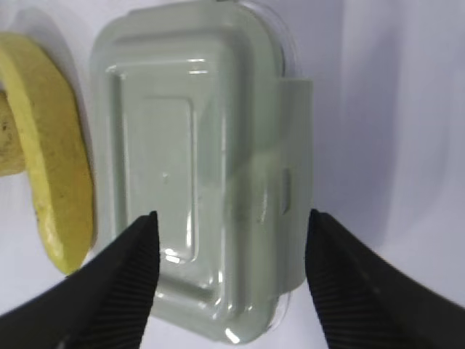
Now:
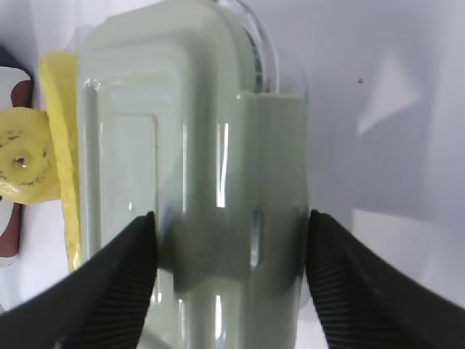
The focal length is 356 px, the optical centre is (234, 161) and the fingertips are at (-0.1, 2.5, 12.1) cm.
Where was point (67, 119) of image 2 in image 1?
[31, 92]
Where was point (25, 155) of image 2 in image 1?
out of view
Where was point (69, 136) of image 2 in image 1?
[32, 107]
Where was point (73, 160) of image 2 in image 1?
[39, 129]
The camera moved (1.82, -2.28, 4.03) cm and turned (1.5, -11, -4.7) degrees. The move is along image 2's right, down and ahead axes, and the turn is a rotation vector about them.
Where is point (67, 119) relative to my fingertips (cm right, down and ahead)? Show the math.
Same point in image 1: (31, 92)
Lens distortion: small
Without the rotation = (31, 92) rotated by (-1.5, 11, 4.7) degrees = (119, 95)
Shift in x = 119 - 67 = 52 px
Pixels from centre = 119 - 234 = -115 px
Depth = (focal length × move right - pixels from centre × move ahead) / shift = (356 × 1.82 - (-115) × 4.03) / 52 = (647.92 - (-463.45)) / 52 = 1111.37 / 52 = 21.4 cm
Right of the camera = (x - centre x) × depth / focal length = (67 - 234) × 21.4 / 356 = -10.0 cm
Down from the camera = (y - centre y) × depth / focal length = (119 - 161) × 21.4 / 356 = -2.5 cm
From the fingertips = (right, down, depth) - fingertips = (-10.0, -2.5, 21.4) - (-0.1, 2.5, 12.1) = (-9.9, -5.0, 9.3) cm
Would closing now pinch that exact spot? no
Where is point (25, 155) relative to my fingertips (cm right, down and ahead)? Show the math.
Same point in image 1: out of view, so can't triangulate
Depth ≈ 23.5 cm
Right of the camera ≈ -13.6 cm
Down from the camera ≈ -0.3 cm
From the fingertips = (right, down, depth) - fingertips = (-13.6, -0.3, 23.5) - (-0.1, 2.5, 12.1) = (-13.5, -2.8, 11.4) cm
Would closing now pinch that exact spot? no
